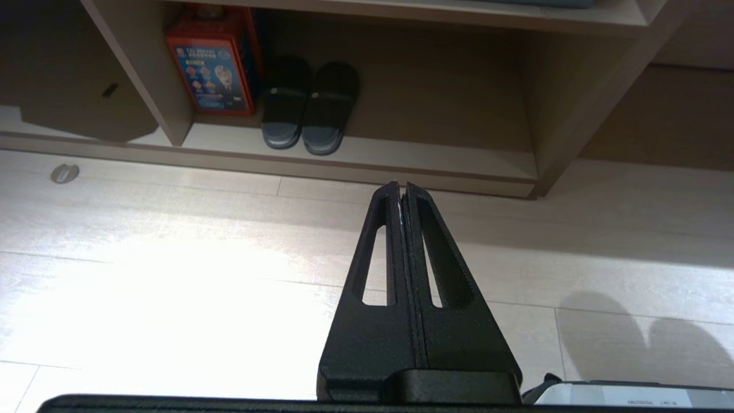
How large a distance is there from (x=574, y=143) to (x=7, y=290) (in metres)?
1.116

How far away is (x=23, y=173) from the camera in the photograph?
0.851 metres

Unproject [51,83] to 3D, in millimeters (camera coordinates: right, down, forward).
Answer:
(-767, -304, 895)

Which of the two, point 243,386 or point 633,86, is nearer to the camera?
point 243,386

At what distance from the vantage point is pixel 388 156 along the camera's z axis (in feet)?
2.668

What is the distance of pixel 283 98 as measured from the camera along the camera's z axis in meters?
0.842

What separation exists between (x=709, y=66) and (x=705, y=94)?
4.58 inches

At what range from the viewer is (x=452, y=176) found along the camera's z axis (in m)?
0.808

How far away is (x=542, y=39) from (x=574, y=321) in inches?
23.94

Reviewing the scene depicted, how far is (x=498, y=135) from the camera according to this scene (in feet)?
2.780

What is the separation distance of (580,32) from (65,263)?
1002mm

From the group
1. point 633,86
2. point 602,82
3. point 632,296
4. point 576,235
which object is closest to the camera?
point 602,82

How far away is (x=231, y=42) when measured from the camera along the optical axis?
2.339 feet

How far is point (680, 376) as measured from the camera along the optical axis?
2.189 feet

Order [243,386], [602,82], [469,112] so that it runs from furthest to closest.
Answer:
[469,112], [243,386], [602,82]

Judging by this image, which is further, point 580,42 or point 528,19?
point 580,42

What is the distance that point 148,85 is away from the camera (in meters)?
0.681

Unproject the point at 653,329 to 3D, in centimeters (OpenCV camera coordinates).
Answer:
(55.0, 23.2, 70.9)

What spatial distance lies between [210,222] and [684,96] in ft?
4.221

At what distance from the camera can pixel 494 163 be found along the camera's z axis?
2.656 feet

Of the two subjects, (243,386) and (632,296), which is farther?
(632,296)

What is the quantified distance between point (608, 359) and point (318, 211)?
633 mm

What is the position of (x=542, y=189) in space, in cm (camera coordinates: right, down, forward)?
(38.4, -4.3, 81.6)
